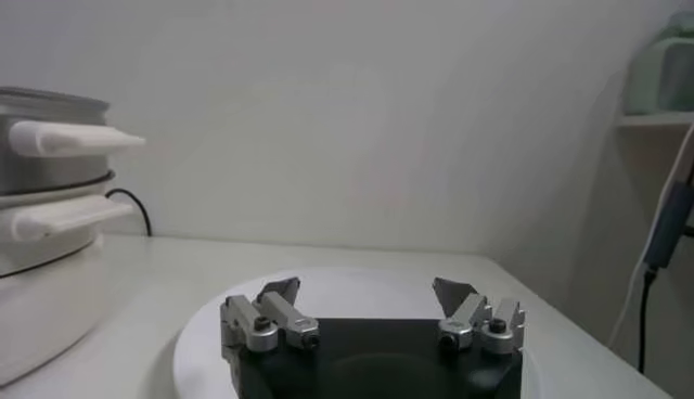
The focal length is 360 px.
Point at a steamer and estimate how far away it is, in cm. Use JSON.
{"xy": [43, 152], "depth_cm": 24.4}
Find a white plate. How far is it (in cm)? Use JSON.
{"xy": [326, 293], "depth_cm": 44.8}
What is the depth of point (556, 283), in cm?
71.8
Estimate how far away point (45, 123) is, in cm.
25.3
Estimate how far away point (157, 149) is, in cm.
60.9
